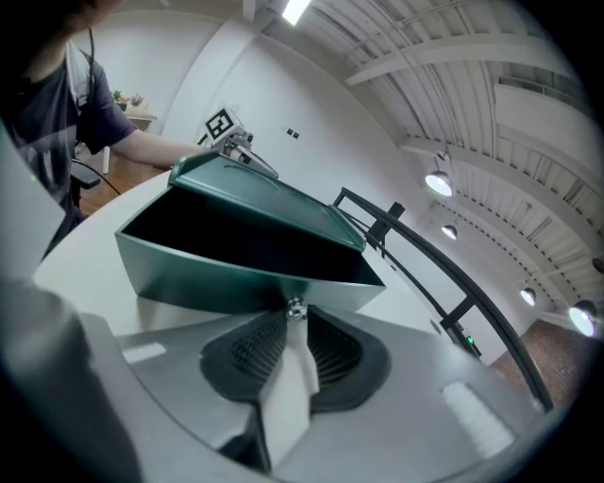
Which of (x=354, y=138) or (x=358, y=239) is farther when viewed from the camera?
(x=354, y=138)

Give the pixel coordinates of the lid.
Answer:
(273,202)

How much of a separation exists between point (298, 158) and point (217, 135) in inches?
78.92

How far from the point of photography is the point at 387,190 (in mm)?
2552

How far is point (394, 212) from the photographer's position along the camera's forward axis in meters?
1.70

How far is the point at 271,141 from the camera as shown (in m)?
1.76

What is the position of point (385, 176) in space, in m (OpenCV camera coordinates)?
(1.593, -1.201, 2.387)

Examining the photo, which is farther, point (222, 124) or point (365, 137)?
point (365, 137)

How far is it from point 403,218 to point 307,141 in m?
2.84

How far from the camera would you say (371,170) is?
2.27m

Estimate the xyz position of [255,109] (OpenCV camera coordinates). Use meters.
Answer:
(-0.633, -1.734, 1.464)

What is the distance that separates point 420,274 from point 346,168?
10.167 ft

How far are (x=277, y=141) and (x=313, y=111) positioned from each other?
0.67 meters

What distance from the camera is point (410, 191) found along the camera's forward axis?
267.7 cm

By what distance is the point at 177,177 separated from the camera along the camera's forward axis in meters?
0.09

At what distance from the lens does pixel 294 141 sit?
1813 mm

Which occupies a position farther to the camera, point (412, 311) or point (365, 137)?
point (365, 137)

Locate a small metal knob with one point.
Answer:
[295, 308]

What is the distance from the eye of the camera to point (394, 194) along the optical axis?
264.9 centimetres
